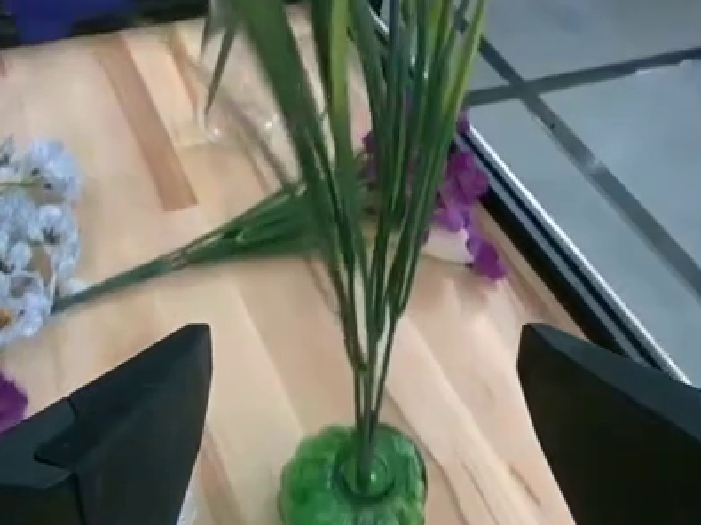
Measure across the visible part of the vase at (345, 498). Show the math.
Real size ~ 6.1 cm
Endpoints: (279, 498), (425, 498)
Apparent size = 425 - 279 = 146 px
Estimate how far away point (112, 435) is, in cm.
6.6
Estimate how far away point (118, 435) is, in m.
0.067
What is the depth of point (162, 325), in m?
0.327
